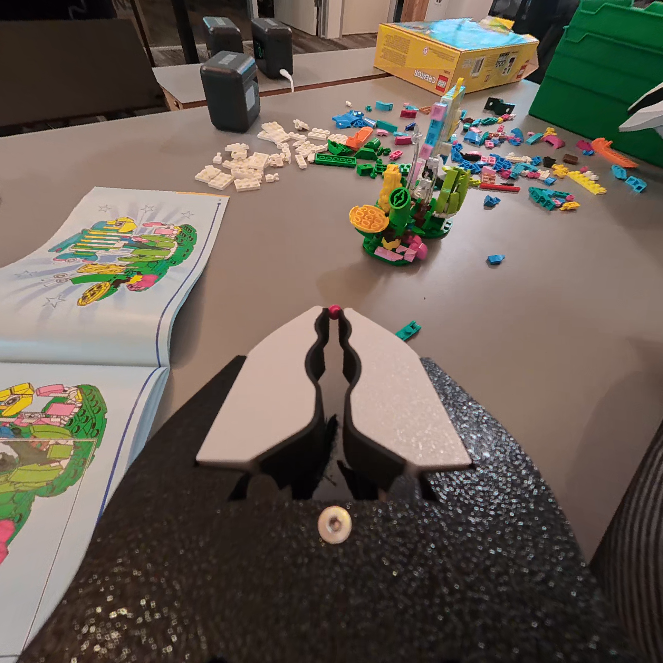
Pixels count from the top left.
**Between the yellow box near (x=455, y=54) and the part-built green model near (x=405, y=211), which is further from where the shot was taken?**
yellow box

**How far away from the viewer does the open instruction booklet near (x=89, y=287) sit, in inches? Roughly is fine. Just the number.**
7

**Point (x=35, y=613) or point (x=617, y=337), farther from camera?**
point (x=617, y=337)

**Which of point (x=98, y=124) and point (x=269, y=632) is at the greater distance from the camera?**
point (x=98, y=124)

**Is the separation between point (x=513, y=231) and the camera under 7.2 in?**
no

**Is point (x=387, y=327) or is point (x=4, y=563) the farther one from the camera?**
point (x=387, y=327)

